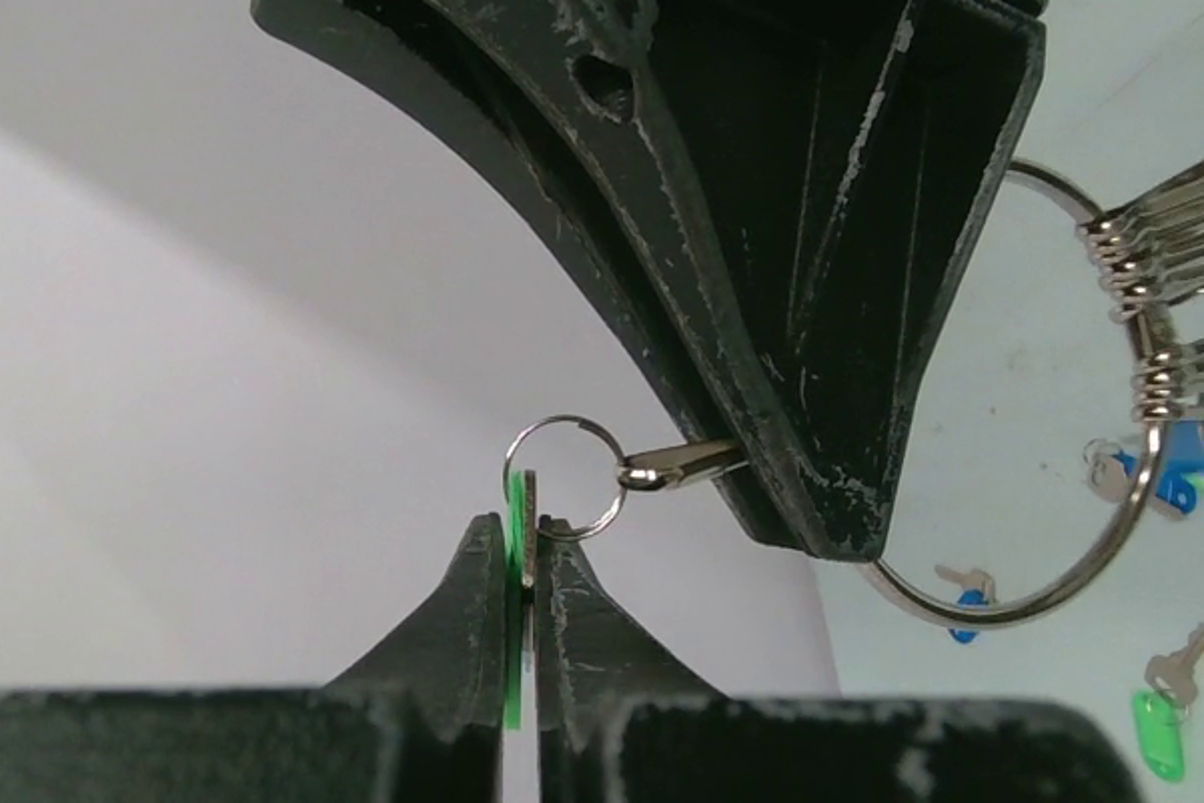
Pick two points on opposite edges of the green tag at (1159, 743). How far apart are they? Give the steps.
Physical size ≈ 4.6 cm
Edge pixels: (1153, 692), (1163, 777)
Size in pixels = √((1163 − 1153)² + (777 − 692)²) = 86 px
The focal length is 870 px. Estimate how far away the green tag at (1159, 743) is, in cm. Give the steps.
Depth = focal length × physical size ÷ size in pixels = 870 × 4.6 ÷ 86 = 46.5 cm
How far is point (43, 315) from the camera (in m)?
0.66
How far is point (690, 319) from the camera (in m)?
0.12
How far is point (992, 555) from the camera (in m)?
0.55
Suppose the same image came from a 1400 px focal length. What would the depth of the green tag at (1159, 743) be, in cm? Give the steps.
Depth = focal length × physical size ÷ size in pixels = 1400 × 4.6 ÷ 86 = 74.9 cm
